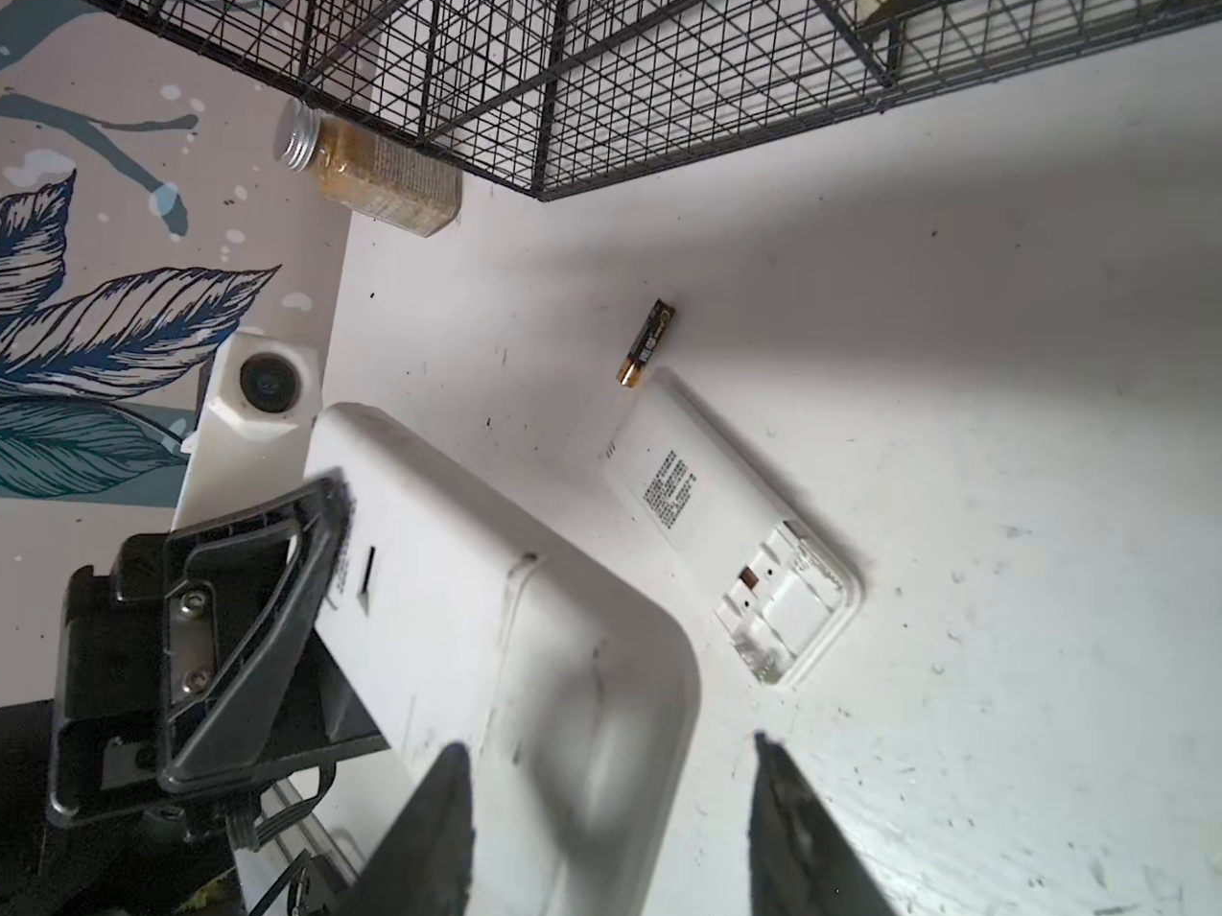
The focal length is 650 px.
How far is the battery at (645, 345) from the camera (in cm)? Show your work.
True span ≈ 4.3 cm
Endpoints: (624, 386), (667, 304)
Span in the image = √((667 − 624)² + (386 − 304)²) = 93 px
Distance = focal length × true span / span in the image = 650 × 4.3 / 93 = 30.1 cm
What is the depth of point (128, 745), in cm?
17.8
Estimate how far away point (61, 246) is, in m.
0.521
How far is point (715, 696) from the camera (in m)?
0.270
